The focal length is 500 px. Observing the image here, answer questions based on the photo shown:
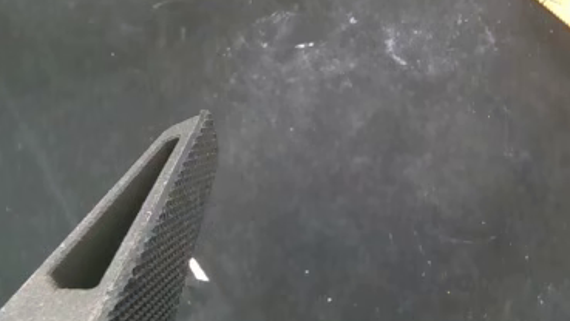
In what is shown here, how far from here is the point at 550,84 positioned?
285mm

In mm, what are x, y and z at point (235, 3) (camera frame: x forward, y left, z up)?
(347, 32, 106)

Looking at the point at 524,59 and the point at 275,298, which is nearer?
the point at 275,298

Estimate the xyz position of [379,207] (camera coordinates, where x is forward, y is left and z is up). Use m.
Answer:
(0.275, -0.053, -0.026)

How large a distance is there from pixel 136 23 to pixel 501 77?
241 millimetres

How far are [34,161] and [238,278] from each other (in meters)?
0.146

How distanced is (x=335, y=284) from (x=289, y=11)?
18.2 centimetres

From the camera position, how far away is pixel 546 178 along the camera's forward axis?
26.3 centimetres

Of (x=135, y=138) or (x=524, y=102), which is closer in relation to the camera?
(x=524, y=102)

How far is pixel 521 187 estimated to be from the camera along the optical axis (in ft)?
0.866

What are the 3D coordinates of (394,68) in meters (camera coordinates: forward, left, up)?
(0.307, -0.069, 0.057)

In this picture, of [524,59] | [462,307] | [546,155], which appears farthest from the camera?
[524,59]

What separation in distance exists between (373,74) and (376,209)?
87 millimetres

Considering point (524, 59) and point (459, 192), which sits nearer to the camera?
point (459, 192)

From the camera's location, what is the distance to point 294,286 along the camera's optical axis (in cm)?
26.6

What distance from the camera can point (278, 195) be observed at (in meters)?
0.288

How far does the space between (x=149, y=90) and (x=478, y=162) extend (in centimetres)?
20.6

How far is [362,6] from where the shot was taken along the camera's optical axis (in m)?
0.329

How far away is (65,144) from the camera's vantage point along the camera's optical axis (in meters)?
0.322

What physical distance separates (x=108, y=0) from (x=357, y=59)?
17.9cm

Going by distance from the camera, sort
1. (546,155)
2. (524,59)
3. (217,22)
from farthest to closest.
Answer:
(217,22) → (524,59) → (546,155)

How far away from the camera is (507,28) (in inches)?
12.00

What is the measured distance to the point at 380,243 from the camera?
267mm
